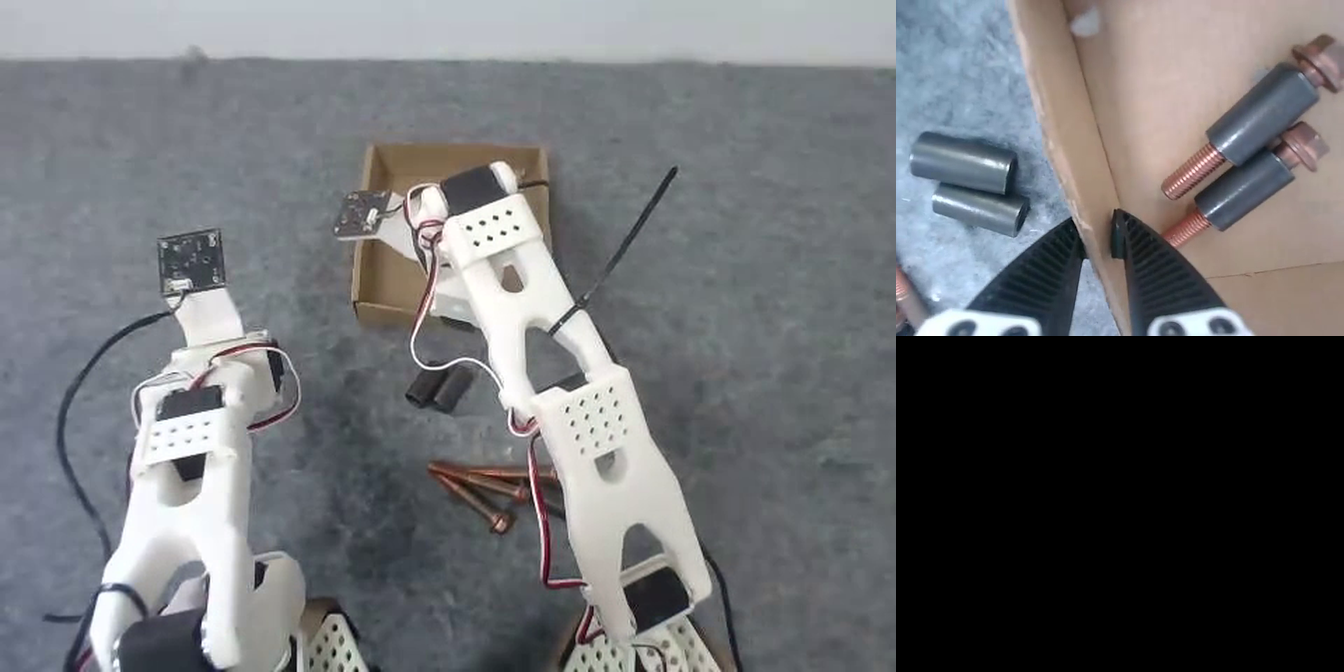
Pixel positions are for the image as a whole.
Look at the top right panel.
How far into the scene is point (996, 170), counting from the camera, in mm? ~130 millimeters
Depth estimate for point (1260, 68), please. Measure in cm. ~11.7 centimeters
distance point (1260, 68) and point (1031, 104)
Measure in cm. ~8.9 centimeters
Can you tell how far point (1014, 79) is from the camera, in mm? ~126 millimeters
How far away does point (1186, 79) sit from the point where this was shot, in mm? ~127 millimeters
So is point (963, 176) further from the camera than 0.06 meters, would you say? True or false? true
